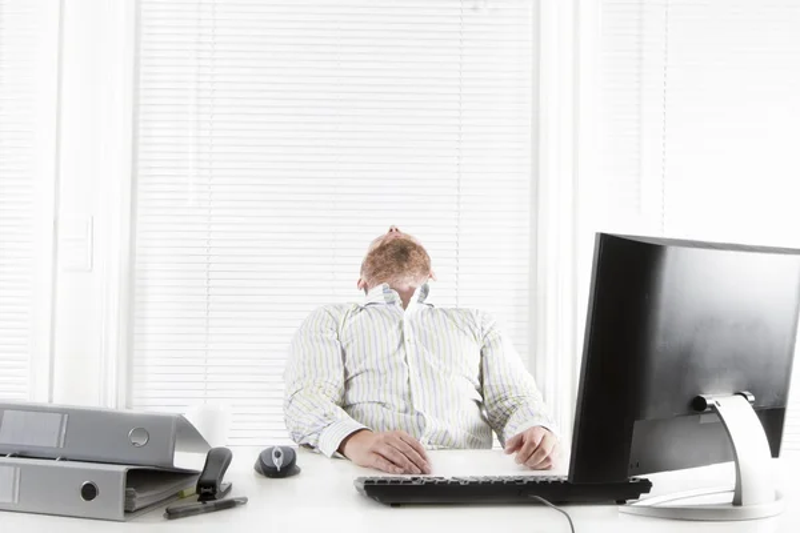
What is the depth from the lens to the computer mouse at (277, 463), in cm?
130.7
